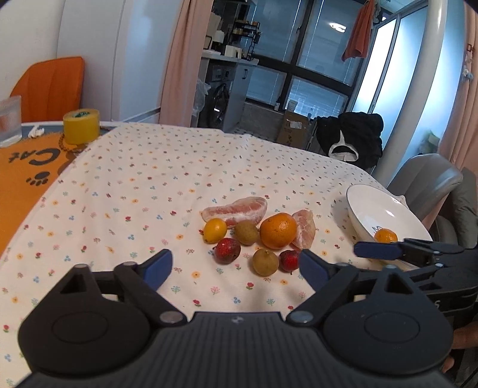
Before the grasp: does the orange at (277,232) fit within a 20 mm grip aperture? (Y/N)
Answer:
N.
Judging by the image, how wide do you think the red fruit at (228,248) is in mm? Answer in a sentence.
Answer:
From the image, the width of the red fruit at (228,248) is estimated at 28 mm.
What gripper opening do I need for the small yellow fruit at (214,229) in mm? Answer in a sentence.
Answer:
The true width of the small yellow fruit at (214,229) is 25 mm.
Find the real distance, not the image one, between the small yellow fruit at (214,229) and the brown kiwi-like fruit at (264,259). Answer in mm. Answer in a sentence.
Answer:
The distance from the small yellow fruit at (214,229) to the brown kiwi-like fruit at (264,259) is 61 mm.
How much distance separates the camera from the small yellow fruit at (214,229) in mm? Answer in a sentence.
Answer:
The small yellow fruit at (214,229) has a depth from the camera of 234 mm.
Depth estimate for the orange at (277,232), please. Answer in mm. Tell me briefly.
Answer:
The orange at (277,232) sits 235 mm from the camera.
